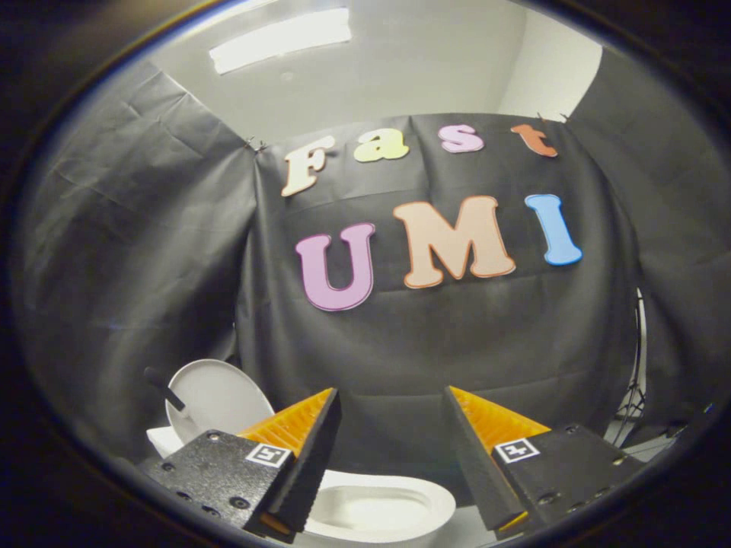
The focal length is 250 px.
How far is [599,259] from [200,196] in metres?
1.546

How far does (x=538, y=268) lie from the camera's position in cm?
60.4

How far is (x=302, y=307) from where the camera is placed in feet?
2.528

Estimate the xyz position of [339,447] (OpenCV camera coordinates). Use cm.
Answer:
(-10.6, 61.3, 56.8)

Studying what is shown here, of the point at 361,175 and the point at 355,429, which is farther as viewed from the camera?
the point at 361,175

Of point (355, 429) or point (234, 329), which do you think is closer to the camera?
point (355, 429)

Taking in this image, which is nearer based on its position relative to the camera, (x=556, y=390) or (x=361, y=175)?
(x=556, y=390)

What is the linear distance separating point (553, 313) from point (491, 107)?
8.934ft

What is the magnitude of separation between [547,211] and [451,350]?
2.080 ft

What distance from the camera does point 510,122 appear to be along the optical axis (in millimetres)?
844

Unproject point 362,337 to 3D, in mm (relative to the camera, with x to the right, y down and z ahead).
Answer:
(-13, 208, 683)

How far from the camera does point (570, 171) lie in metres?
0.657

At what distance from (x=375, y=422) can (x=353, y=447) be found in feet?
0.453

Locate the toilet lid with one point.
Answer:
[218,395]

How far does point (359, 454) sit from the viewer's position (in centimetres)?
54.6

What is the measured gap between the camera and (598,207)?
0.569 metres

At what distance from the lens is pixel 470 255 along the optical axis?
2.241ft

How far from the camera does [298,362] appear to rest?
2.308 ft

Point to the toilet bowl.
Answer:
(378, 512)
